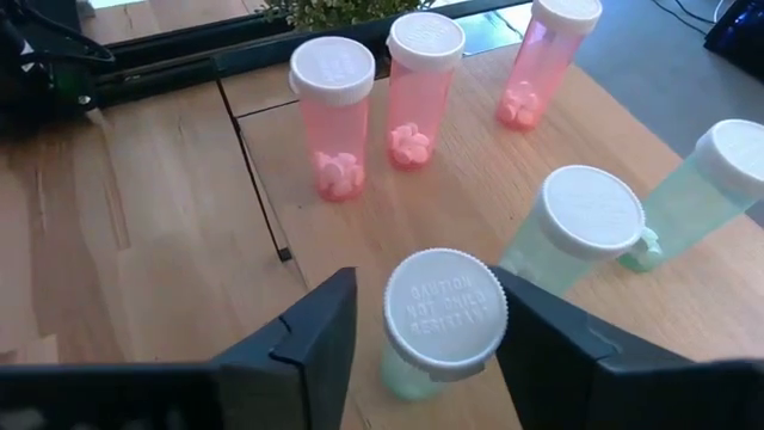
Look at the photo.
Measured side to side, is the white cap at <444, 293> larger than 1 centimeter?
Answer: yes
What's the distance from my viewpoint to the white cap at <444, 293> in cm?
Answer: 8.2 centimeters
